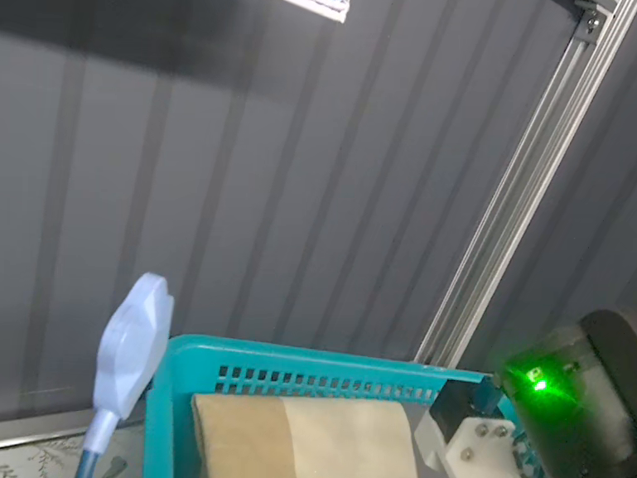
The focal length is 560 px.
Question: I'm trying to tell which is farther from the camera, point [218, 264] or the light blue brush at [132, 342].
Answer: That's point [218, 264].

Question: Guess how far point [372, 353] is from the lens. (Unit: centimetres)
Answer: Close to 68.6 centimetres.

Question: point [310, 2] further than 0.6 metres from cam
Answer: nope

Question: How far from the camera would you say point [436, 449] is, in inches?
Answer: It's 12.0 inches away.

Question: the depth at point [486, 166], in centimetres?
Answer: Maybe 62.1 centimetres.

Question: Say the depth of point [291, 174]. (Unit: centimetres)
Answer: It's 49.3 centimetres away.

